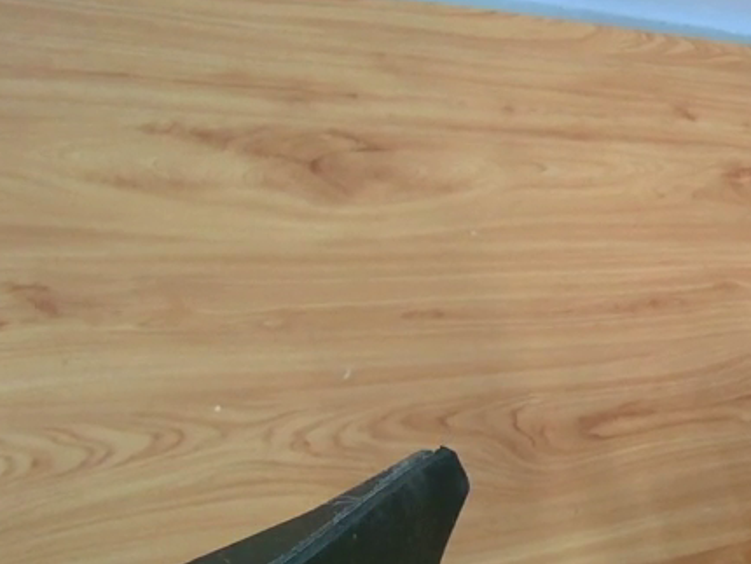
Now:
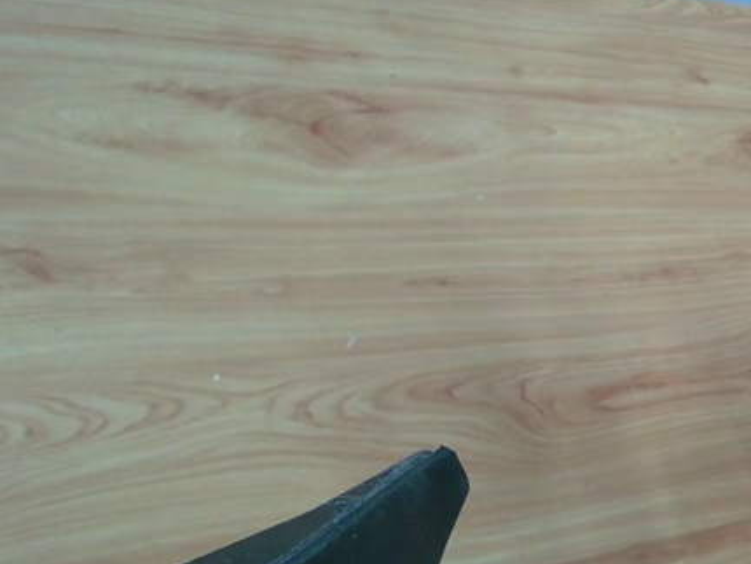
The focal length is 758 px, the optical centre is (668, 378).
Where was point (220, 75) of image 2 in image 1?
[224, 116]
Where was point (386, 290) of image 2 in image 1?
[383, 323]
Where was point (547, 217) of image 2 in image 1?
[539, 250]
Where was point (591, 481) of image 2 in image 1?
[581, 507]
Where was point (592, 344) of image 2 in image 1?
[583, 374]
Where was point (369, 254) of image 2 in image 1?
[366, 287]
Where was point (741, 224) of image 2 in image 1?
[727, 256]
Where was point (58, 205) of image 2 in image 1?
[66, 242]
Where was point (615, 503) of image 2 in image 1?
[605, 529]
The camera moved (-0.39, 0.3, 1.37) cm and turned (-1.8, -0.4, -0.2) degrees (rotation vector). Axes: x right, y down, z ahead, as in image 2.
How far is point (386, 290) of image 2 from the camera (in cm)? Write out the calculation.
In image 1: (383, 323)
Lens distortion: small
With the camera's turn undone = (383, 323) rotated by (1.8, 0.4, 0.2) degrees = (388, 298)
Disparity in y = 298 - 290 = 8 px, too small to triangulate
Depth ≈ 41.9 cm
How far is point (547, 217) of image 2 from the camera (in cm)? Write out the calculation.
In image 1: (539, 250)
Lens distortion: small
With the camera's turn undone = (539, 250) rotated by (1.8, 0.4, 0.2) degrees = (544, 225)
Disparity in y = 225 - 217 = 8 px, too small to triangulate
Depth ≈ 48.2 cm
